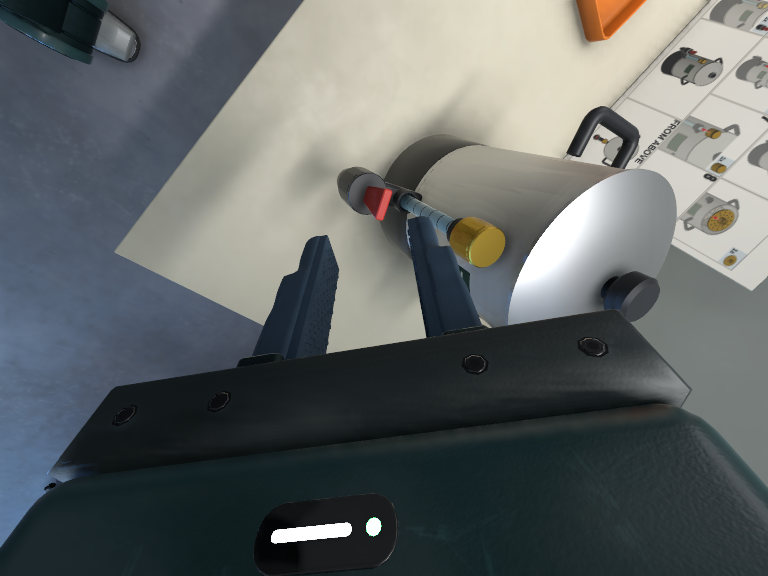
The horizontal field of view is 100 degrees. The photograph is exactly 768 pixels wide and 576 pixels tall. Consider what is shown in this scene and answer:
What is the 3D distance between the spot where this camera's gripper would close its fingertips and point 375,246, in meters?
0.33

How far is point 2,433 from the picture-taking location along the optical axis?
1.16 meters

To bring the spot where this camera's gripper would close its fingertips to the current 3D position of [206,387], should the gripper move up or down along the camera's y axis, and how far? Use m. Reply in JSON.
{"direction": "down", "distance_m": 0.041}

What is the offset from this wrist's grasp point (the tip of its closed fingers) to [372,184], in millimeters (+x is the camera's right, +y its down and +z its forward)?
(-4, -71, 132)

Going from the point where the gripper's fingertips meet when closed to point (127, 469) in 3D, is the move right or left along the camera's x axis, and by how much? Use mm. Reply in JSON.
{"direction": "left", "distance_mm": 40}

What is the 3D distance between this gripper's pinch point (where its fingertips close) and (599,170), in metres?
0.20

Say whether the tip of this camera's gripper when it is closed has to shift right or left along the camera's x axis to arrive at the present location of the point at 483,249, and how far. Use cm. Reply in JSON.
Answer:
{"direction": "right", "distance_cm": 7.6}

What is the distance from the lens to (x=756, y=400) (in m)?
0.41

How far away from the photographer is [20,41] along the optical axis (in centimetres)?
76.4

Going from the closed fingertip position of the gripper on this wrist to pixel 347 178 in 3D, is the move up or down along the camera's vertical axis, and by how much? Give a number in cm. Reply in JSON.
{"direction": "up", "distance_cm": 7.8}

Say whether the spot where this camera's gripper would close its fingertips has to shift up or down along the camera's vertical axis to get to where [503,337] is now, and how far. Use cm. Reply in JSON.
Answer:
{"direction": "down", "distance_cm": 3.0}

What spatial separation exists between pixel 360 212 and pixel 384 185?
0.105ft

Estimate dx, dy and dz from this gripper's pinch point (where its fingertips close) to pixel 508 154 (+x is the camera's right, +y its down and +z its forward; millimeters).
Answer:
(126, -109, 162)

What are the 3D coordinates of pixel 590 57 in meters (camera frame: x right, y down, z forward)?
(0.301, -0.335, 0.471)

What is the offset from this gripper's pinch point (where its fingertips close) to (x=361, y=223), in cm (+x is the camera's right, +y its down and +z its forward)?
(-2.6, -7.1, 30.5)

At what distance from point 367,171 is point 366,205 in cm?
3.1

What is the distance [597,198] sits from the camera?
0.22 metres

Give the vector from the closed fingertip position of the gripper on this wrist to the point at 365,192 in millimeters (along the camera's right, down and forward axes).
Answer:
(-10, -63, 131)

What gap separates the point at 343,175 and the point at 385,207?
0.230 feet

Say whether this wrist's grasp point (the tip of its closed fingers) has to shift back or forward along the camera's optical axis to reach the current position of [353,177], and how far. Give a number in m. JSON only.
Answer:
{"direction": "forward", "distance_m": 0.128}
